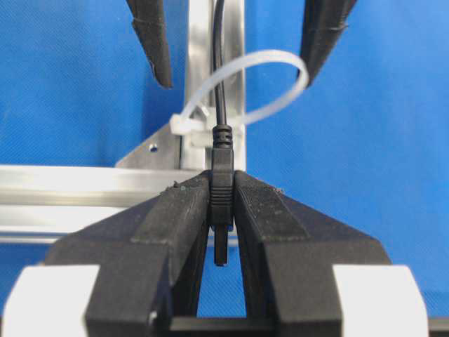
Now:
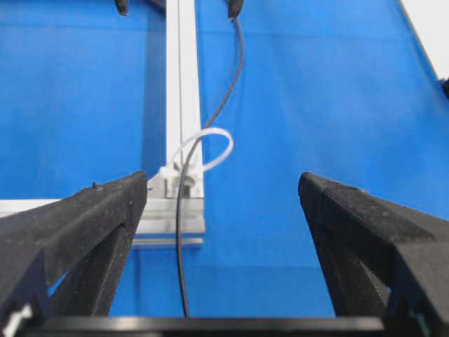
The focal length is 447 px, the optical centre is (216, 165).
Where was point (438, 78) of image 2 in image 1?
out of view
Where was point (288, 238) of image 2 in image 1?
[379, 236]
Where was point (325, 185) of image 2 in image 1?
on the gripper
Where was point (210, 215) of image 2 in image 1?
hidden
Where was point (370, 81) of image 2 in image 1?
out of view
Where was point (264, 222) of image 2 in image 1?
[340, 206]
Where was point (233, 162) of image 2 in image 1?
[294, 101]
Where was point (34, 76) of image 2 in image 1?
out of view
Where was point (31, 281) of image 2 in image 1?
on the gripper
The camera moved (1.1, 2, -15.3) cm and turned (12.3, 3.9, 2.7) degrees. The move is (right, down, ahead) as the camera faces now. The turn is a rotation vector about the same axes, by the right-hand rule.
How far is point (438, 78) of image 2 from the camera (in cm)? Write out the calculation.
In image 1: out of view, so can't triangulate
Estimated depth ≈ 51.6 cm
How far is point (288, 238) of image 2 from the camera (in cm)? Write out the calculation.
In image 1: (379, 236)
Lens distortion: small
Without the rotation = (379, 236) rotated by (-12.3, -3.9, -2.7) degrees = (359, 329)
Parallax in y = 329 - 238 = 91 px
Pixels from centre = 329 - 165 = 164 px
Depth = (focal length × move down - pixels from centre × move ahead) / parallax = (447 × 2 - 164 × (-15.3)) / 91 = (894 - (-2509.2)) / 91 = 3403.2 / 91 = 37.4 cm
